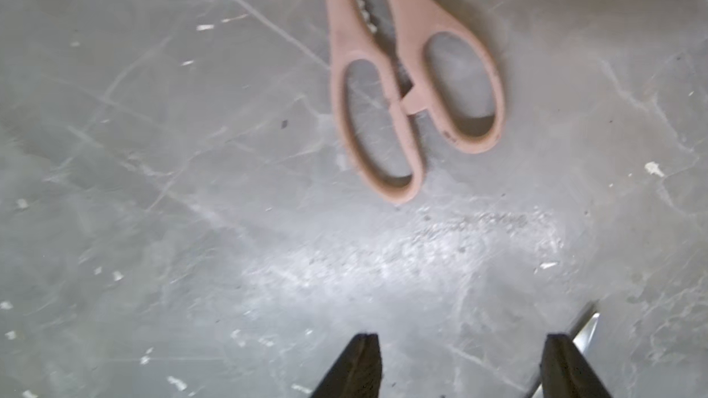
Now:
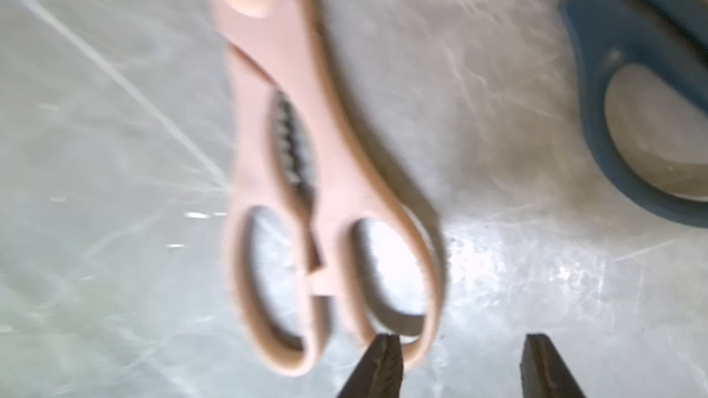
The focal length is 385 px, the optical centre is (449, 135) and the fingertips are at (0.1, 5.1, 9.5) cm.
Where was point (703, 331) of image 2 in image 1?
[599, 27]
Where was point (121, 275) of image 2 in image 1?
[137, 108]
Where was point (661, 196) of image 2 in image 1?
out of view
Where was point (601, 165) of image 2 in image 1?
out of view
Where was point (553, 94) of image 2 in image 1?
out of view
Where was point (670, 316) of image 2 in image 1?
[576, 21]
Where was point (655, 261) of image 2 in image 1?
out of view
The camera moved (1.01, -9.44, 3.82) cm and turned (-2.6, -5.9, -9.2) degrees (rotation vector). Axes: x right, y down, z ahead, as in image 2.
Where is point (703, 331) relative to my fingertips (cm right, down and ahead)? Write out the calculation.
In image 1: (599, 27)
Lens distortion: small
Corrected for the turn = (599, 27) rotated by (2.6, 5.9, 9.2) degrees = (667, 32)
Parallax in y = 32 - 331 = -299 px
Pixels from centre = 32 - 135 = -103 px
Depth = (focal length × move down - pixels from centre × move ahead) / parallax = (385 × (-9.44) - (-103) × 3.82) / (-299) = (-3634.4 - (-393.46)) / (-299) = -3240.94 / (-299) = 10.8 cm
Right of the camera ≈ 7.1 cm
Down from the camera ≈ 5.1 cm
Offset = (right, down, depth) - fingertips = (7.1, 5.1, 10.8) - (0.1, 5.1, 9.5) = (7.0, 0.0, 1.3) cm
Between the fingers? no
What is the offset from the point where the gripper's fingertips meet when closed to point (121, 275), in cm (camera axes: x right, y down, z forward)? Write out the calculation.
In image 1: (137, 108)
Lens distortion: small
Corrected for the turn = (137, 108) rotated by (2.6, 5.9, 9.2) degrees = (205, 50)
Parallax in y = 50 - 275 = -225 px
Pixels from centre = 50 - 135 = -85 px
Depth = (focal length × move down - pixels from centre × move ahead) / parallax = (385 × (-9.44) - (-85) × 3.82) / (-225) = (-3634.4 - (-324.7)) / (-225) = -3309.7 / (-225) = 14.7 cm
Right of the camera ≈ -12.6 cm
Down from the camera ≈ 5.0 cm
Offset = (right, down, depth) - fingertips = (-12.6, 5.0, 14.7) - (0.1, 5.1, 9.5) = (-12.7, -0.1, 5.2) cm
Between the fingers? no
